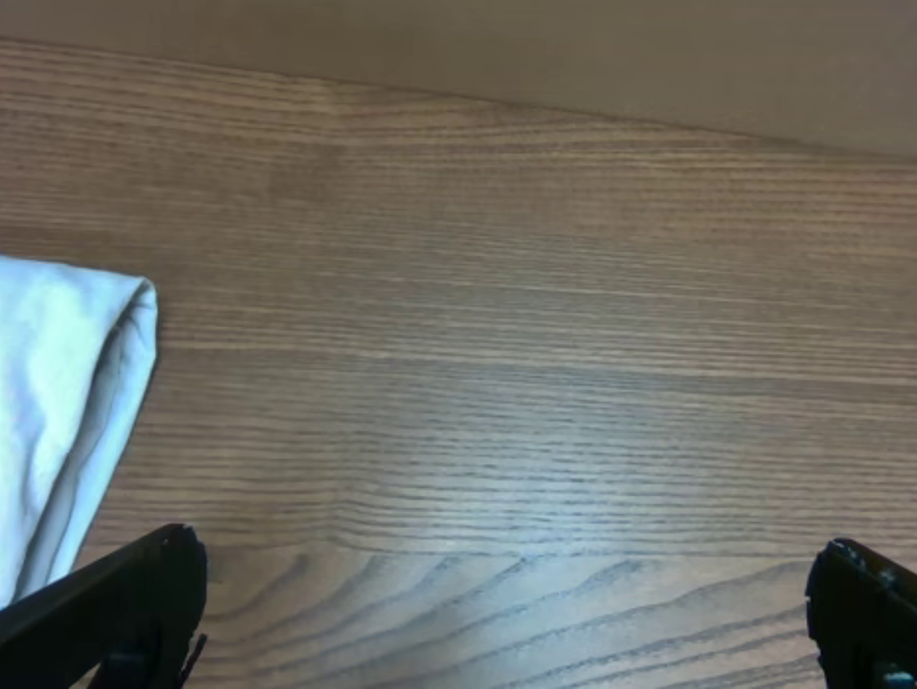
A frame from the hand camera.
(1) How far do I shift left or right to line up with the cloth @ (18, 337)?
Solution: 18.1 cm to the left.
(2) What distance along the pointing axis separates the jaws from the cloth @ (18, 337)?
Solution: 13.7 cm.
